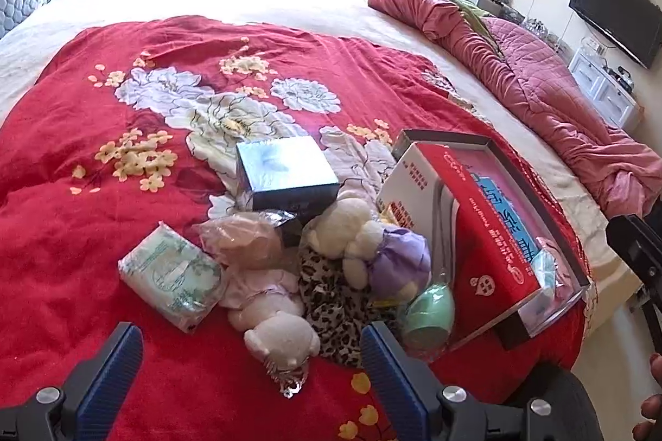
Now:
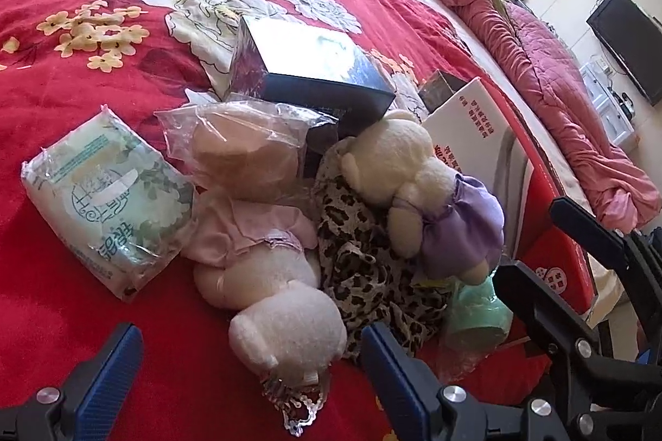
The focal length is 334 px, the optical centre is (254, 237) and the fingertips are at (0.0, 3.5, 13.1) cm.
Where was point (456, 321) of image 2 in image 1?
[405, 326]
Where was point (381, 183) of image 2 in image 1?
[334, 245]
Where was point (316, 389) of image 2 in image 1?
[300, 372]
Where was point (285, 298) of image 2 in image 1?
[272, 320]
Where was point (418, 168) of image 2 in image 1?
[357, 231]
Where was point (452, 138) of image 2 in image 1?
[402, 194]
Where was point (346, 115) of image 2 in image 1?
[310, 205]
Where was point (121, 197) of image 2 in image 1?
[181, 276]
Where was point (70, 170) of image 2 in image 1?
[149, 263]
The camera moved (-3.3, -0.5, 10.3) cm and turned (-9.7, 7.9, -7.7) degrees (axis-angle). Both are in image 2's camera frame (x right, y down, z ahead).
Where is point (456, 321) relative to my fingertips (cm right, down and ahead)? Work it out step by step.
In image 1: (405, 326)
Lens distortion: too large to triangulate
Depth by eye ≈ 14.7 cm
Right of the camera ≈ 10.5 cm
Down from the camera ≈ 4.4 cm
From the fingertips = (right, down, depth) - fingertips = (10.5, 4.4, 14.7) - (0.0, 3.5, 13.1) = (10.5, 0.9, 1.6) cm
Between the fingers? no
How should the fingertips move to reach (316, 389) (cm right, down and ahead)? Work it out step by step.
In image 1: (300, 372)
Lens distortion: noticeable, but triangulation still works here
Corrected for the turn = (300, 372) rotated by (9.7, -7.9, 7.7) degrees = (239, 311)
Disparity in y = 311 - 389 = -78 px
Pixels from centre = 311 - 237 = 74 px
Depth = (focal length · move down - pixels from centre · move ahead) / disparity = (334 · (-0.5) - 74 · 10.3) / (-78) = (-167 - 762.2) / (-78) = -929.2 / (-78) = 11.9 cm
Right of the camera ≈ 2.4 cm
Down from the camera ≈ 5.9 cm
From the fingertips = (right, down, depth) - fingertips = (2.4, 5.9, 11.9) - (0.0, 3.5, 13.1) = (2.4, 2.4, -1.2) cm
Between the fingers? no
